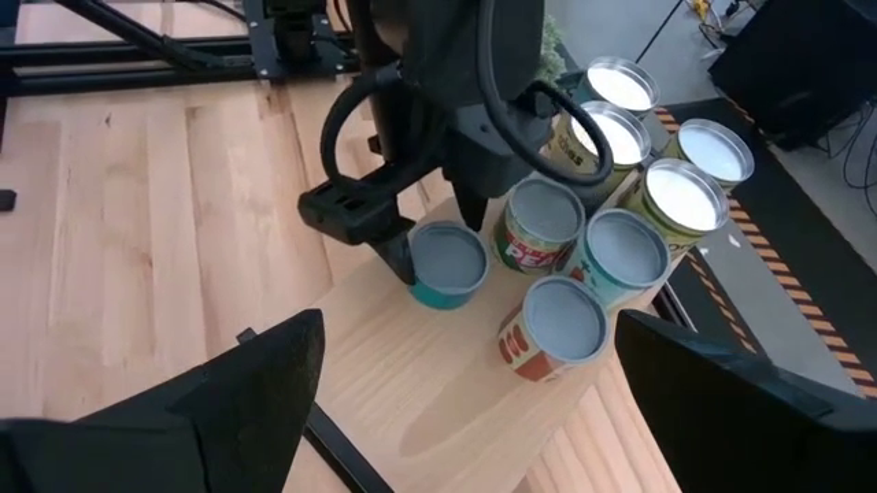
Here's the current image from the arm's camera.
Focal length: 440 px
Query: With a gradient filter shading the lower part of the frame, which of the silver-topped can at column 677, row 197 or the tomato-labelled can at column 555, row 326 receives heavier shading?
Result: the tomato-labelled can
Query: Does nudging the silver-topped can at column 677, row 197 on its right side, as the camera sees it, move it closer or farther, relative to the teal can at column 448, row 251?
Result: closer
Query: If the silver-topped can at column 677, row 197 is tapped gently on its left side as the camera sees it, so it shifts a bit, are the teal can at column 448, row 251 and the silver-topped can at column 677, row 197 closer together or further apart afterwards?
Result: further apart
